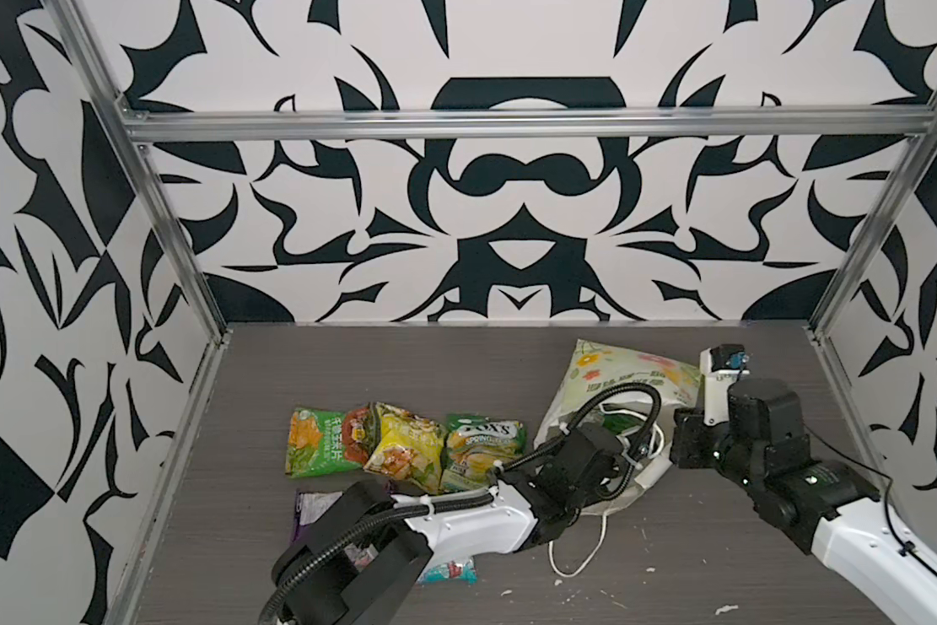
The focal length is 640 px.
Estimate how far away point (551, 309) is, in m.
1.259
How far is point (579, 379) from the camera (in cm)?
94.2
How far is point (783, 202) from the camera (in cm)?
108.2
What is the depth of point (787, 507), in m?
0.579
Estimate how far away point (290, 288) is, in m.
1.212
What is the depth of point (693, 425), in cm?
73.2
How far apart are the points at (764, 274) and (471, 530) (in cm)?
86.7
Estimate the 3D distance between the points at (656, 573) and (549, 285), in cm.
56.2
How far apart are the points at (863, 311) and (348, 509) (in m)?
1.040
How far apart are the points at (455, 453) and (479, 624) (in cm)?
26.6
